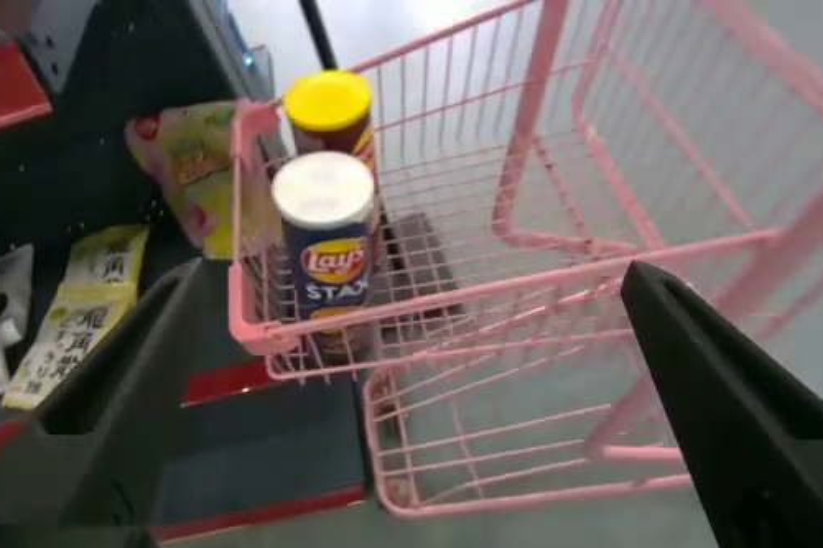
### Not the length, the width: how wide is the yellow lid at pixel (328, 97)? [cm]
7.0 cm

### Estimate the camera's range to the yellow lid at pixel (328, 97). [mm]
429 mm

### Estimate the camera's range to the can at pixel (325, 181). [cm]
36.8 cm

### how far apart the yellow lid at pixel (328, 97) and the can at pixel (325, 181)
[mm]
101 mm

